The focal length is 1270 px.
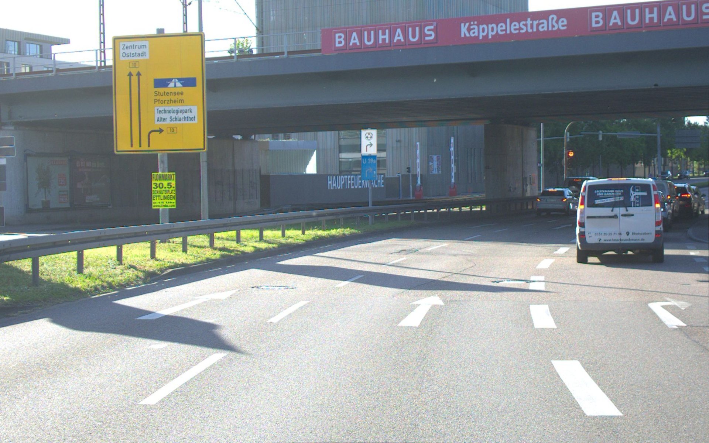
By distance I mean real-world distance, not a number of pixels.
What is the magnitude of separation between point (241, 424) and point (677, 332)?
7.87 m

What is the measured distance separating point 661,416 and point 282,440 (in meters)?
2.94

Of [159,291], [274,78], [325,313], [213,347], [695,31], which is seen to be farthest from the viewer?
[274,78]

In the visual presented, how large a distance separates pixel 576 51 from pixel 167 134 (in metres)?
18.4

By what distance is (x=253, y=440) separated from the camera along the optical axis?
815cm

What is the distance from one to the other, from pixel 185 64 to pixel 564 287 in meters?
13.4

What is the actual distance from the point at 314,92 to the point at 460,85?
262 inches

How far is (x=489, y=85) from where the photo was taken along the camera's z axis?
49.1 m

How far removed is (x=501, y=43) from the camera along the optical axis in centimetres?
4662

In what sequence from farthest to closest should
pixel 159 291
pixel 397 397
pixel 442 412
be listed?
pixel 159 291, pixel 397 397, pixel 442 412

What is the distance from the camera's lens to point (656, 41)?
4368cm

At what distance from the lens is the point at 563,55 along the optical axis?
149ft

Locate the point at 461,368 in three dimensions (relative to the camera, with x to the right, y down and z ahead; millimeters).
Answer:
(1046, 1447, 12136)

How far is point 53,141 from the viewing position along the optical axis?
204ft

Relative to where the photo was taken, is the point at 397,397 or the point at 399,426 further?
the point at 397,397

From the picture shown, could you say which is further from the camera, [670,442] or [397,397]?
[397,397]

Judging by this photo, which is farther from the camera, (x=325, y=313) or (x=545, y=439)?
(x=325, y=313)

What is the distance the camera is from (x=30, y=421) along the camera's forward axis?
28.5ft

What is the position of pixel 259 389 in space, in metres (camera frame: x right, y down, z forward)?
(-0.77, 1.42, 10.49)

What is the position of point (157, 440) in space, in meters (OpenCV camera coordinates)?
(-1.25, 1.43, 8.13)

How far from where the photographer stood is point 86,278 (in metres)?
21.4

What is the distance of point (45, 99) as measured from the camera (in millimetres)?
60280

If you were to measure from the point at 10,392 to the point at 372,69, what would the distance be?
3995 centimetres
